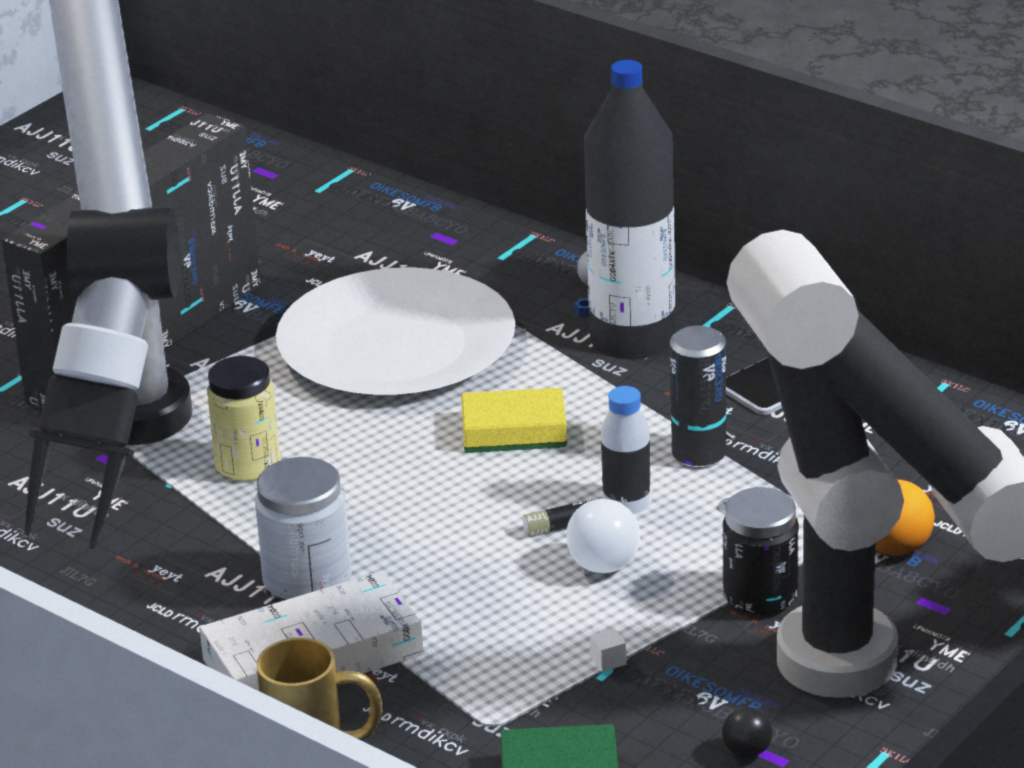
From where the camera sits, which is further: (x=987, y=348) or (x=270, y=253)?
(x=270, y=253)

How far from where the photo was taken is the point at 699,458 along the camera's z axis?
308.3 centimetres

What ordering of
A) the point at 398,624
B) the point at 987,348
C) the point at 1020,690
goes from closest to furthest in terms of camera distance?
the point at 1020,690, the point at 398,624, the point at 987,348

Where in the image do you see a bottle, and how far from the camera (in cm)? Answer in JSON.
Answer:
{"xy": [626, 451], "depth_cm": 299.4}

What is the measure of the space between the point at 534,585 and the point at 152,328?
18.81 inches

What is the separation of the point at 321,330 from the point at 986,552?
886mm

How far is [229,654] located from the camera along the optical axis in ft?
9.235

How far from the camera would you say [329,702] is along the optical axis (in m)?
2.693

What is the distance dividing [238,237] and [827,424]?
91.6 centimetres

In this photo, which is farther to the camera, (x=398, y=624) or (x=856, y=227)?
(x=856, y=227)

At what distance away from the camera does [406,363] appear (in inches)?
128.55

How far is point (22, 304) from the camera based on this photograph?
3168 millimetres

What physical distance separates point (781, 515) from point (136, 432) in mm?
683

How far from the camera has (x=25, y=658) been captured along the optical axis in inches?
103.94

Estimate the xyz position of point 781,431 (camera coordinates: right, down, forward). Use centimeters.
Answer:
(26.4, 4.7, 314.7)

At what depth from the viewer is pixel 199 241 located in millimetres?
3312

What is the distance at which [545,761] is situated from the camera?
8.840ft

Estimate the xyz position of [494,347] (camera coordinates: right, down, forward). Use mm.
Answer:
(-18, -37, 3260)
